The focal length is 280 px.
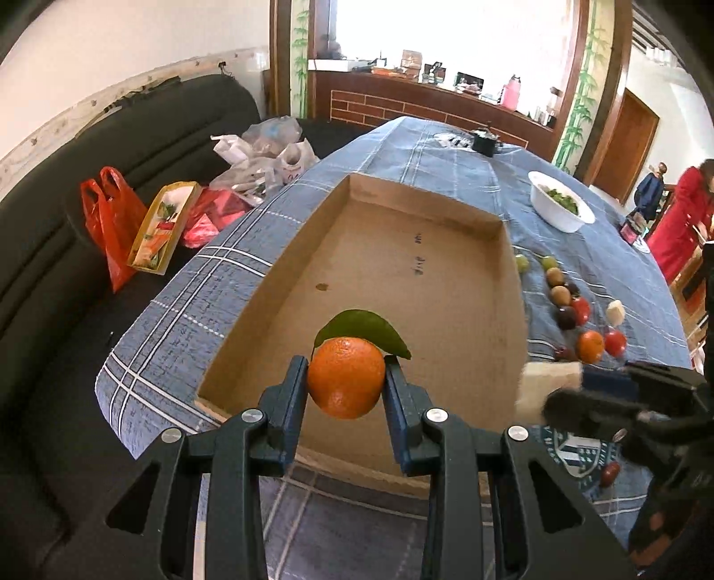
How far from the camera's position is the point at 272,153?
913 millimetres

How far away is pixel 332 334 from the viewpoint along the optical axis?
11.9cm

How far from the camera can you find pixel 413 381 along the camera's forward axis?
19.6cm

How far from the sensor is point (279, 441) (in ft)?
0.237

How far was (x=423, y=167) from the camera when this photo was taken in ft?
1.432

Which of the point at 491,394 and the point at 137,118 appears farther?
the point at 137,118

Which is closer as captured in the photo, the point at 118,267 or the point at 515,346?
the point at 515,346

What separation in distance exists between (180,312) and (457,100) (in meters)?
1.267

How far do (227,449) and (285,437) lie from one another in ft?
0.061

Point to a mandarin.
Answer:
(590,346)

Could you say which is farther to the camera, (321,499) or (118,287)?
(118,287)

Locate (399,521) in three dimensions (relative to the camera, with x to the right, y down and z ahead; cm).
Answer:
(3.5, 14.5, 12.7)

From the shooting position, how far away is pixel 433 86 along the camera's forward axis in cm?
90.4

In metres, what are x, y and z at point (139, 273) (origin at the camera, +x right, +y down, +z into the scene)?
(-0.615, -0.059, 0.665)

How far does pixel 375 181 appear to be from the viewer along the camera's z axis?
0.323 meters

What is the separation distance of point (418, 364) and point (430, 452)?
14.3 cm

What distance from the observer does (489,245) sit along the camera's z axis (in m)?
0.309

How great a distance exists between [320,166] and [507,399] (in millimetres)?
391

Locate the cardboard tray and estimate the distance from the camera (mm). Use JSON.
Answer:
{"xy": [286, 268], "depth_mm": 233}

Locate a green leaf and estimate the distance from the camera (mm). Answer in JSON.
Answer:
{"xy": [360, 327], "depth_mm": 116}
